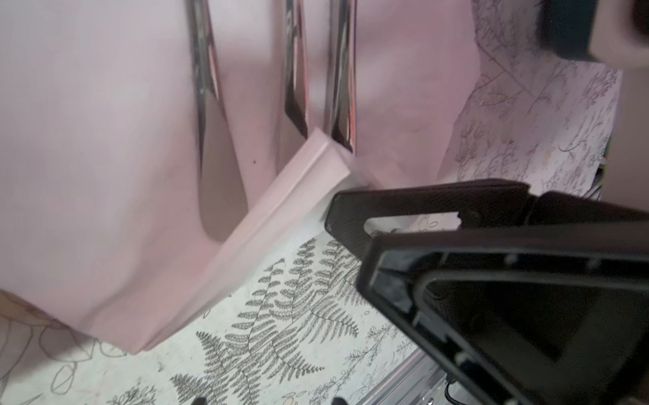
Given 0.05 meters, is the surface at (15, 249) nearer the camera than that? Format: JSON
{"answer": false}

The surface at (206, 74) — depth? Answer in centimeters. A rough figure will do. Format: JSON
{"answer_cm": 10}

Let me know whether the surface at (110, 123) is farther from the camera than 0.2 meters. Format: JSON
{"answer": false}

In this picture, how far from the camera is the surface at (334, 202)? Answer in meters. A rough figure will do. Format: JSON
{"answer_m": 0.13}

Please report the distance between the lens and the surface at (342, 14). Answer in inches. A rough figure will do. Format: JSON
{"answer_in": 5}

